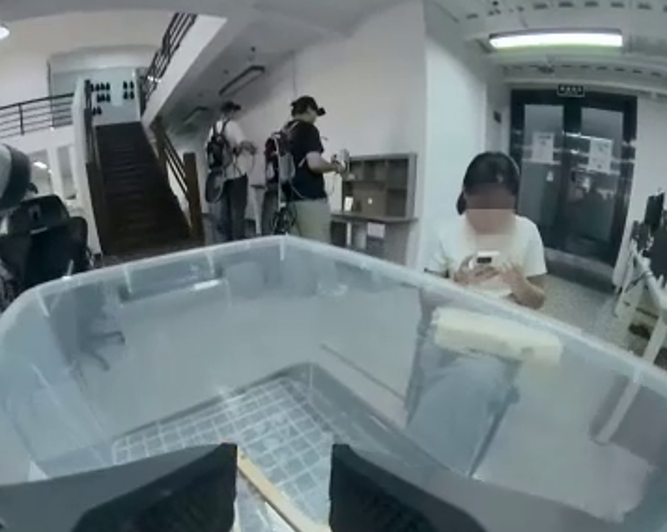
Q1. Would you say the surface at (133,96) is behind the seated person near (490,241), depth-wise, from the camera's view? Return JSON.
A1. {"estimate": true}

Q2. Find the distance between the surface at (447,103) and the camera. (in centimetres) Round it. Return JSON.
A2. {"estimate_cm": 269}

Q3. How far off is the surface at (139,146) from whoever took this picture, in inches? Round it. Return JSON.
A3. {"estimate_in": 197}

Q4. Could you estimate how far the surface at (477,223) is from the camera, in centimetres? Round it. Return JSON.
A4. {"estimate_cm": 99}

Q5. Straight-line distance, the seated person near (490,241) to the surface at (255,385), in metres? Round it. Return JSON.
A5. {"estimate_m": 0.93}

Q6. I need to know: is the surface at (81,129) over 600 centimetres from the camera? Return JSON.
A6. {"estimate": false}

